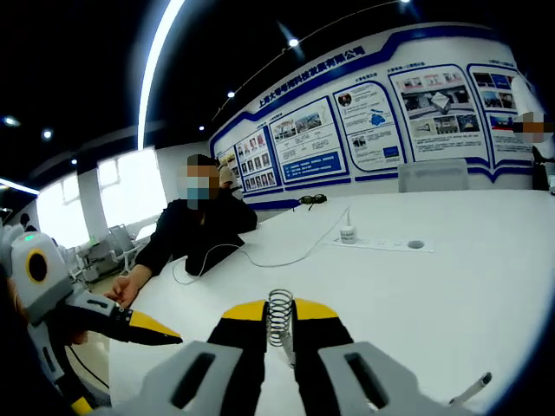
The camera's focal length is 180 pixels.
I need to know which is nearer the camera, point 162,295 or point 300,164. point 162,295
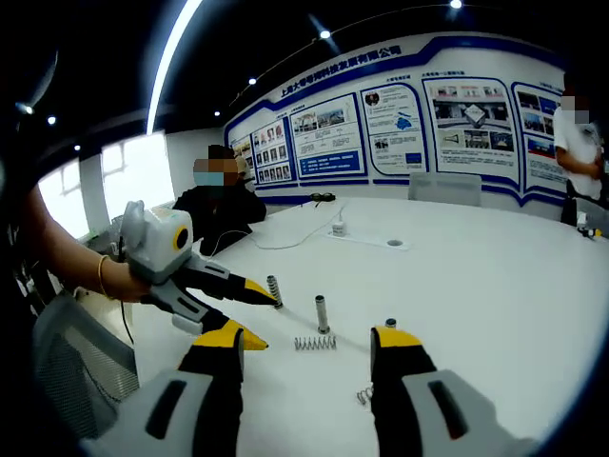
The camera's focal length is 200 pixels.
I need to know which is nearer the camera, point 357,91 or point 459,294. point 459,294
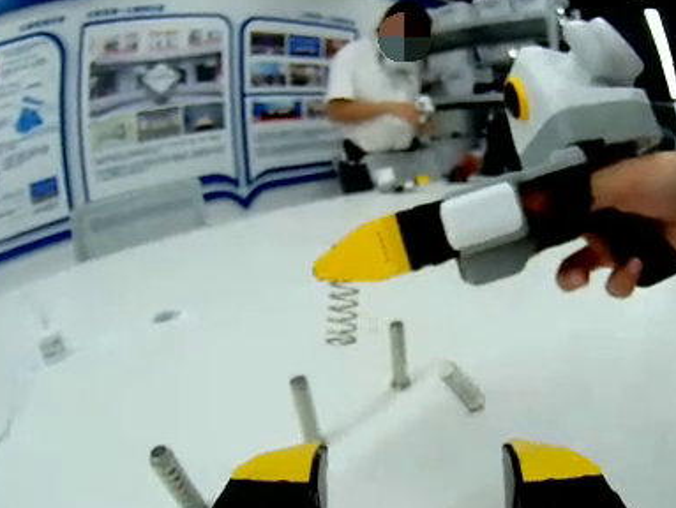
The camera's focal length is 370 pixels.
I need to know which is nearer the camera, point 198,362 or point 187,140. point 198,362
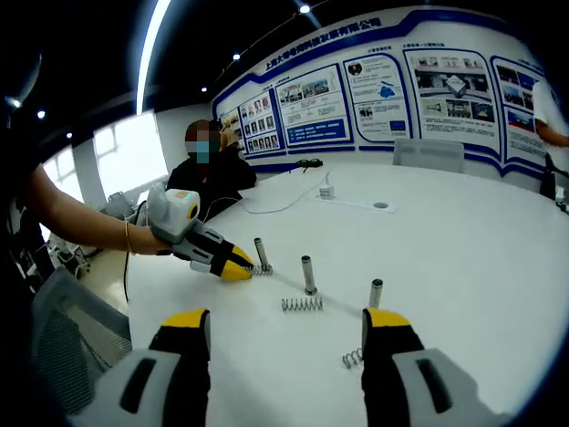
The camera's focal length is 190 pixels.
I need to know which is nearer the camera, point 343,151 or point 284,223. point 284,223
